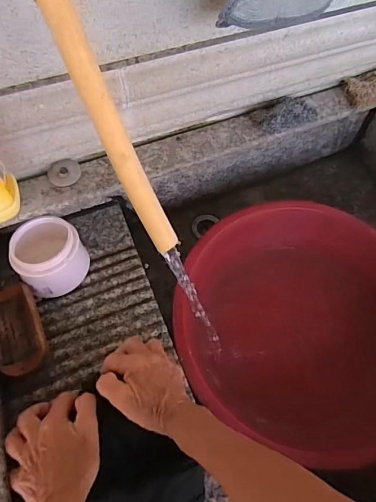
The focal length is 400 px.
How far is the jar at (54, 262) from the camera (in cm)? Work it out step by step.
Opposite edges: (49, 216), (49, 298)
Physical size ≈ 11.8 cm
Size in the image = 298 - 216 = 82 px
Depth = focal length * physical size / size in the image = 400 * 11.8 / 82 = 57.6 cm
